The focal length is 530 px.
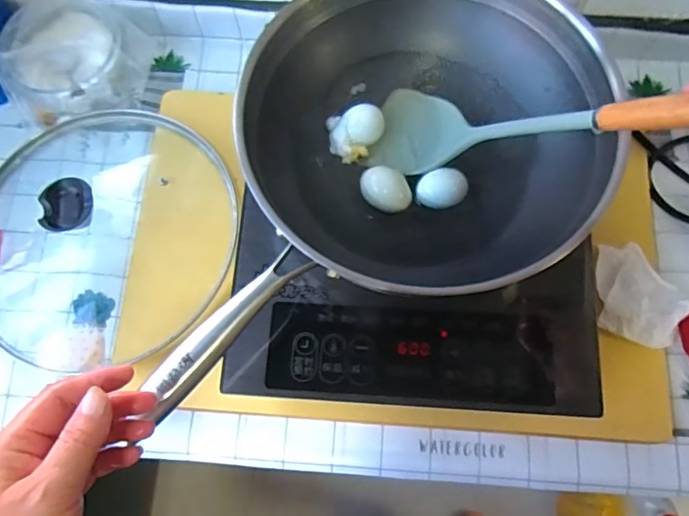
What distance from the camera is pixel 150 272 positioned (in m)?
0.59

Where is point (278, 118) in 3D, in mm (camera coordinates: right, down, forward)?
(-62, -127, 521)

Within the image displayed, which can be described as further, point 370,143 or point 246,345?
point 370,143

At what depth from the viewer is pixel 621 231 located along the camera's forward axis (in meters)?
0.62

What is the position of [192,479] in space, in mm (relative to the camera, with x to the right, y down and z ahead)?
(-373, 547, 1232)

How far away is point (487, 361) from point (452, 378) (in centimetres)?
3.4

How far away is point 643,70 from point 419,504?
3.175 feet

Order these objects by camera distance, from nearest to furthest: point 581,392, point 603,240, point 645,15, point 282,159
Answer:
point 581,392 → point 282,159 → point 603,240 → point 645,15

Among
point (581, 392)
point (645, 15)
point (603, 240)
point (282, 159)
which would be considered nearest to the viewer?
point (581, 392)

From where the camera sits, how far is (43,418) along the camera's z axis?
0.28 m

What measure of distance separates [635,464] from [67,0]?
2.750ft

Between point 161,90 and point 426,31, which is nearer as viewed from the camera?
point 426,31

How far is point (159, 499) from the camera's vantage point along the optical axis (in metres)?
1.20

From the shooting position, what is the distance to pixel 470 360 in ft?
1.52

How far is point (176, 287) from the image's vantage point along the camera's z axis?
0.58 m

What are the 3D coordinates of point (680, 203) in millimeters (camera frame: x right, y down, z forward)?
(402, -60, 659)

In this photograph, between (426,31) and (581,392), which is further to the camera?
(426,31)

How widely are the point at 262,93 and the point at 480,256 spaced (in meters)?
0.25

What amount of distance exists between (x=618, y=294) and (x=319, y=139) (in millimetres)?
360

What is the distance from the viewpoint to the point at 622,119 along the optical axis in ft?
1.28

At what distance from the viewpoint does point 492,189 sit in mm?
535

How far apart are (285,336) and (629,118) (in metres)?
0.31

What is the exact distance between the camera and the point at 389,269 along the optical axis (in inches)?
19.45
